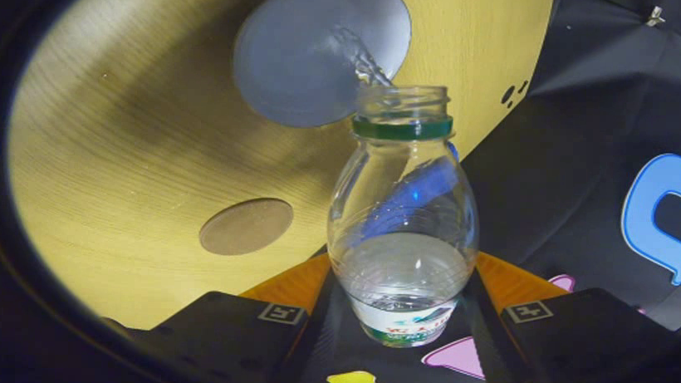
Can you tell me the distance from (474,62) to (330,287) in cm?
31.3

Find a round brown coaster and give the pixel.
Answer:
(246, 227)

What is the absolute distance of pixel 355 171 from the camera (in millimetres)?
97

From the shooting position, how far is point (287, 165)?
0.193 metres

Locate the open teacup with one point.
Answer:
[320,48]

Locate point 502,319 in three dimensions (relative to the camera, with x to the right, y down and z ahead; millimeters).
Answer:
(51, 53, 69)

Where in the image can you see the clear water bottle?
(402, 214)

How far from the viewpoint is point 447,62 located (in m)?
0.226

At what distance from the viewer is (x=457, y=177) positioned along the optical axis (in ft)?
0.296

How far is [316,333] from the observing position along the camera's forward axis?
0.264 ft

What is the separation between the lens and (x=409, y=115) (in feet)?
0.262

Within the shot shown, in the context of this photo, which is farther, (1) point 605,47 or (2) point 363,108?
(1) point 605,47

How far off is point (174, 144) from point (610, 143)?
2.190 ft

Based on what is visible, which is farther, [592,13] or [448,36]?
[592,13]

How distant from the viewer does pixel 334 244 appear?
0.110 metres

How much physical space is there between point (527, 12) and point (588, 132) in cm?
33.5

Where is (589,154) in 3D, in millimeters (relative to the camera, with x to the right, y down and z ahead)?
(509, -66, 363)

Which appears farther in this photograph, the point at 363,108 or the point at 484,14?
the point at 484,14

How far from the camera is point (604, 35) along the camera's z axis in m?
0.268

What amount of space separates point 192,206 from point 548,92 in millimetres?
711
